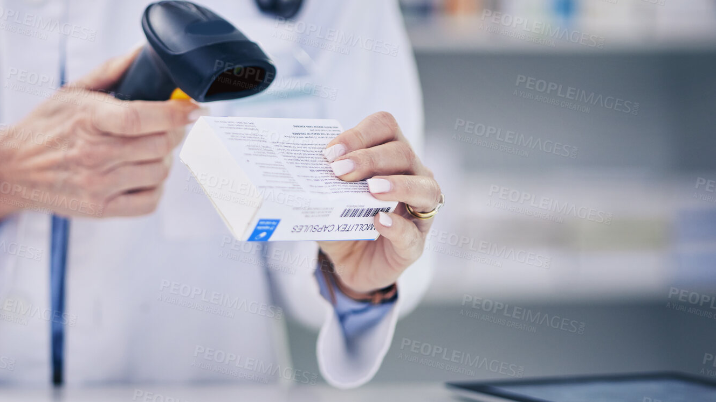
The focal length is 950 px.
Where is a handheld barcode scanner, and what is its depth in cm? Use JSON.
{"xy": [193, 58], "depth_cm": 61.9}
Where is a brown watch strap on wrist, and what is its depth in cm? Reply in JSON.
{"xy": [344, 290], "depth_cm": 77.0}
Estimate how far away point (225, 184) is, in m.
0.552
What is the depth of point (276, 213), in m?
0.535
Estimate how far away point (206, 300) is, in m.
0.889
